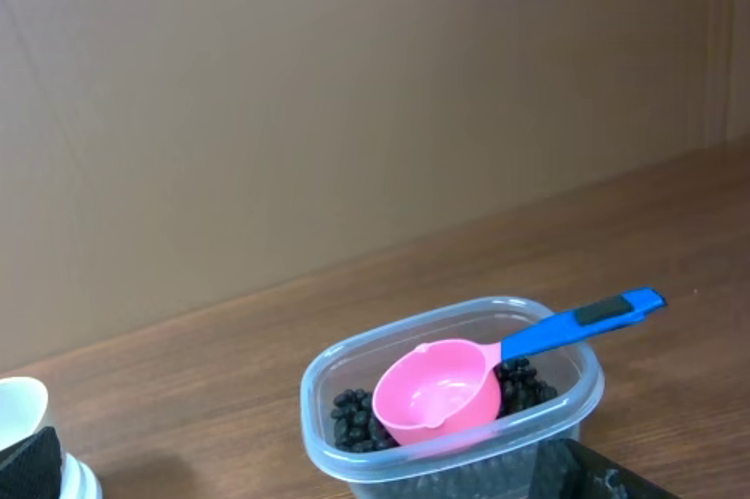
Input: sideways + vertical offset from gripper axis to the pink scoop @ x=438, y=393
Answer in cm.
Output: 8.1 to the right and 12.2 down
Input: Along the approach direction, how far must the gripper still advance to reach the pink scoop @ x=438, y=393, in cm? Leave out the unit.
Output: 17.9
